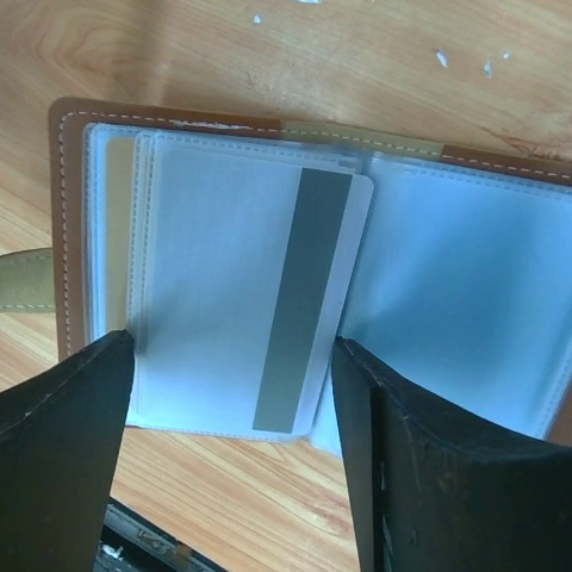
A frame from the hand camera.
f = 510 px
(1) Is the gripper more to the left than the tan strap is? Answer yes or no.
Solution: No
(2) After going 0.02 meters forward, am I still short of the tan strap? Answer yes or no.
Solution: No
